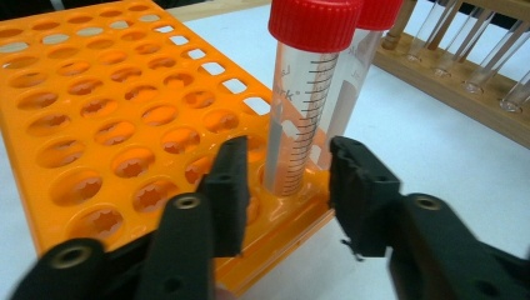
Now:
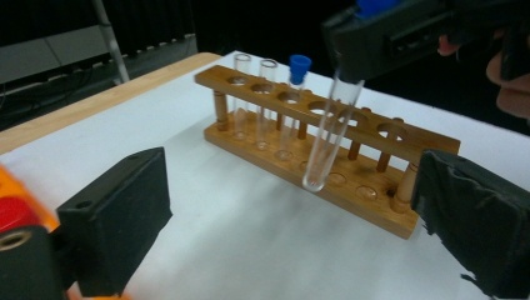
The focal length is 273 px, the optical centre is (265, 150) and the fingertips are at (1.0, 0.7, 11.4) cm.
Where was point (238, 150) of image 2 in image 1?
[408, 73]
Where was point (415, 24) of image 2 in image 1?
out of view
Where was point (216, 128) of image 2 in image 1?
[382, 44]
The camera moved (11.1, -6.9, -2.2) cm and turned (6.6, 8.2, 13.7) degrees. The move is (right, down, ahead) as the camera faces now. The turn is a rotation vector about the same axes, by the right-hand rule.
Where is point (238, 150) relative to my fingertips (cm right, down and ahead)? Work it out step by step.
In image 1: (408, 73)
Lens distortion: small
Corrected for the turn = (408, 73) rotated by (-6.6, -8.2, -13.7) degrees = (342, 85)
Parallax in x = 342 − 238 = 104 px
Pixels from centre = 342 − 265 = 77 px
Depth = (focal length × move right − pixels from centre × move ahead) ÷ parallax = (273 × 11.1 − 77 × (-2.2)) ÷ 104 = (3030.3 − (-169.4)) ÷ 104 = 3199.7 ÷ 104 = 30.8 cm
Right of the camera = (x − centre x) × depth ÷ focal length = (238 − 265) × 30.8 ÷ 273 = -3.0 cm
Down from the camera = (y − centre y) × depth ÷ focal length = (150 − 150) × 30.8 ÷ 273 = 0.0 cm
From the fingertips = (right, down, depth) − fingertips = (-3.0, 0.0, 30.8) − (1.0, 0.7, 11.4) = (-4.0, -0.7, 19.4) cm
Would the fingertips close on that exact spot? no
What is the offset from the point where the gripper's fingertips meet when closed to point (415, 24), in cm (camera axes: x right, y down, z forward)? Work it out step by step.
In image 1: out of view, so can't triangulate
Depth ≈ 10.6 cm
Right of the camera = (x − centre x) × depth ÷ focal length = (415 − 265) × 10.6 ÷ 273 = 5.8 cm
Down from the camera = (y − centre y) × depth ÷ focal length = (24 − 150) × 10.6 ÷ 273 = -4.9 cm
From the fingertips = (right, down, depth) − fingertips = (5.8, -4.9, 10.6) − (1.0, 0.7, 11.4) = (4.8, -5.6, -0.8) cm
Would the fingertips close on that exact spot? no
